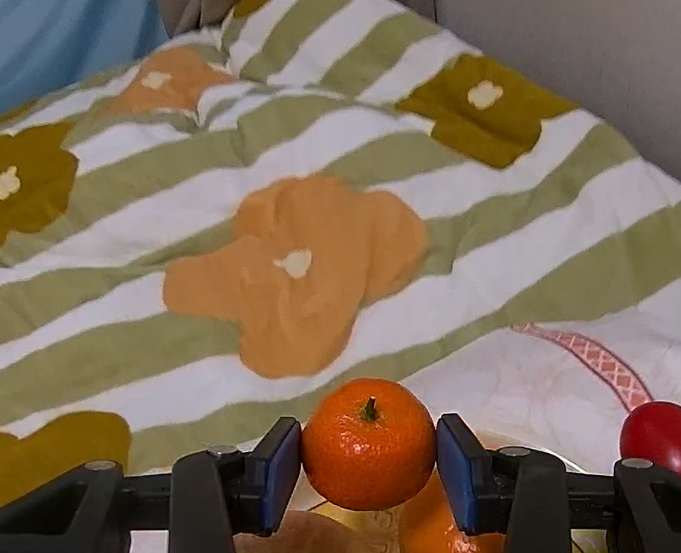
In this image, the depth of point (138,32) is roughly 47 inches.
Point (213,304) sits 22 inches from the camera.
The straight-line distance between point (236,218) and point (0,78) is 35 inches.
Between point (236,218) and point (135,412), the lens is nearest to point (135,412).
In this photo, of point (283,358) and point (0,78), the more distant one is point (0,78).
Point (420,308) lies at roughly 21 inches from the camera.
